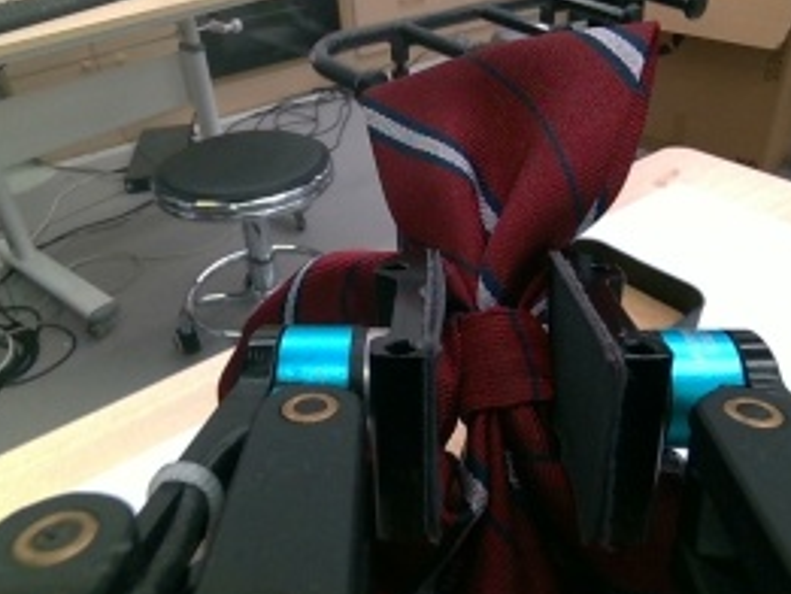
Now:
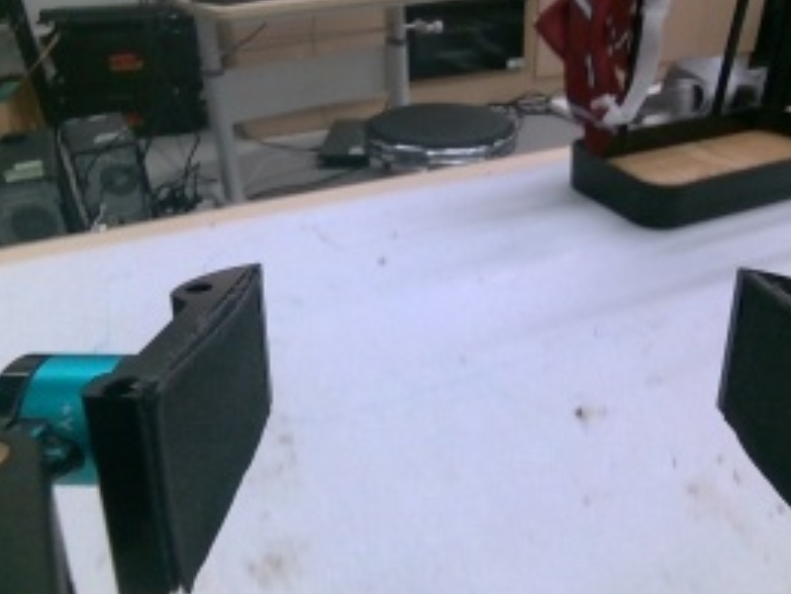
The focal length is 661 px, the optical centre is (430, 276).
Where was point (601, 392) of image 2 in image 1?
out of view
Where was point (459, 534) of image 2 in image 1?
out of view
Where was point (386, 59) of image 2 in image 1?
[183, 67]
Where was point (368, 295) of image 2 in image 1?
out of view
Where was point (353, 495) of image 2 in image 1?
out of view
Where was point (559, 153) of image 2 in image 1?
hidden
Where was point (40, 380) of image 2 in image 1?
on the gripper
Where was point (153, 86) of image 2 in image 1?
out of view
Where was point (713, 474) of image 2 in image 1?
out of view
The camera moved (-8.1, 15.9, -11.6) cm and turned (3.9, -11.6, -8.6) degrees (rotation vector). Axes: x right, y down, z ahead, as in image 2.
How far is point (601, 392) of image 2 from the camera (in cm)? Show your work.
In image 1: out of view, so can't triangulate
Estimated depth ~ 27.3 cm
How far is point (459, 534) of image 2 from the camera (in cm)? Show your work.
In image 1: out of view, so can't triangulate
Estimated depth ~ 21.3 cm
